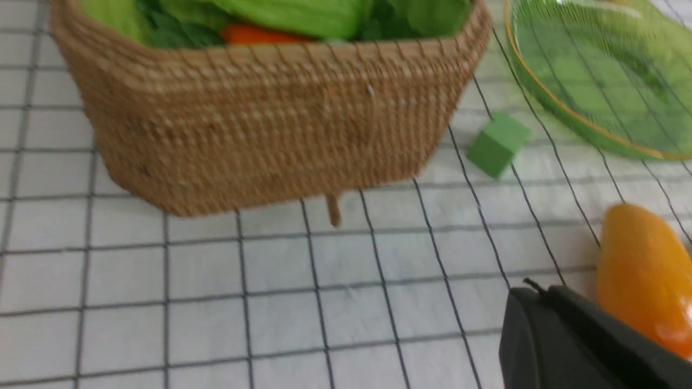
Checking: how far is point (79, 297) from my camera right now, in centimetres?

approx. 31.5 centimeters

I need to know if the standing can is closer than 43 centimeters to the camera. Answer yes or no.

No standing can in view, so I can't say.

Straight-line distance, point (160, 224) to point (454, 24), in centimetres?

approx. 25.7 centimeters

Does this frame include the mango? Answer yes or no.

yes

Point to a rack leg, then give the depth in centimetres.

The camera can't see the rack leg from here.

